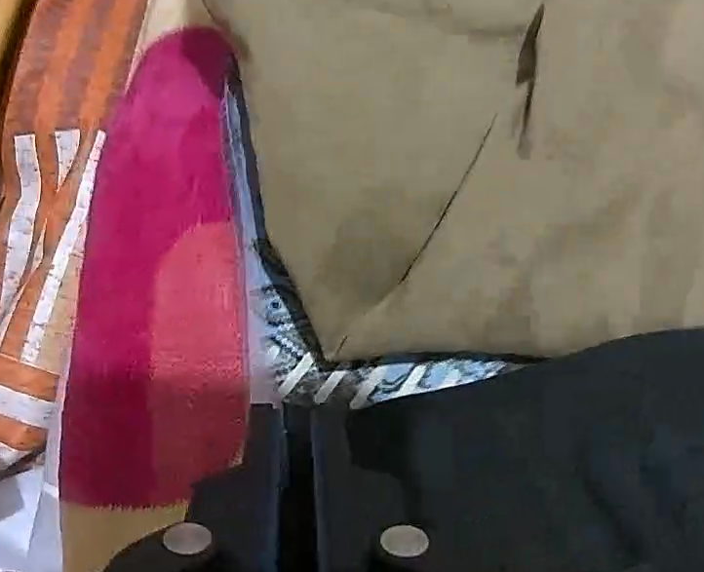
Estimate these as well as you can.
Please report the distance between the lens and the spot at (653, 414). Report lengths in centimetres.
13.4 centimeters.
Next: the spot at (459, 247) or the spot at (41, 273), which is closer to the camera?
The spot at (459, 247).
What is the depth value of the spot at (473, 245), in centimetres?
13.4 centimeters.
